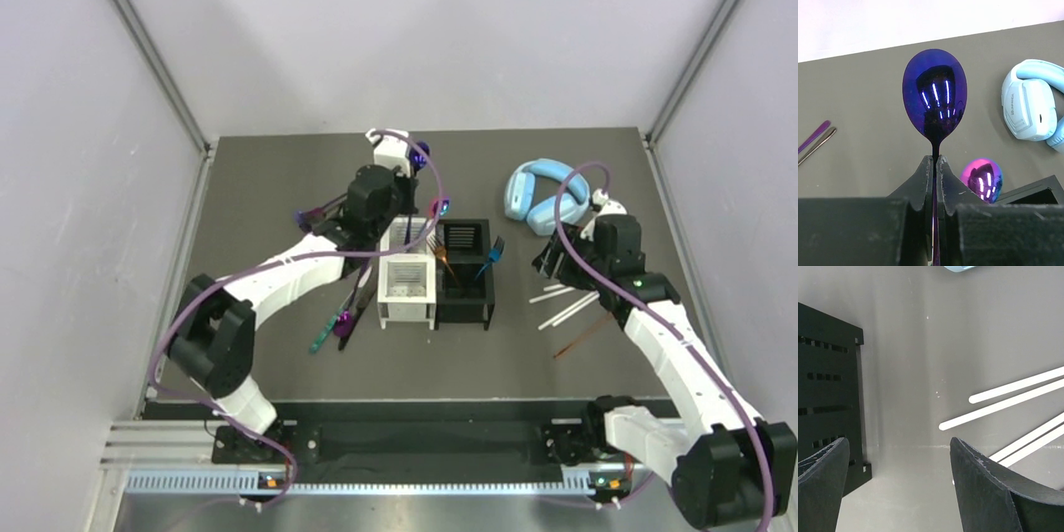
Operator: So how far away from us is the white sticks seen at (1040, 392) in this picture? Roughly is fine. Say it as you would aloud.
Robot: Two hundred thirty-eight millimetres
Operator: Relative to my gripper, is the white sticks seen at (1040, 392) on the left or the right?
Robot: Right
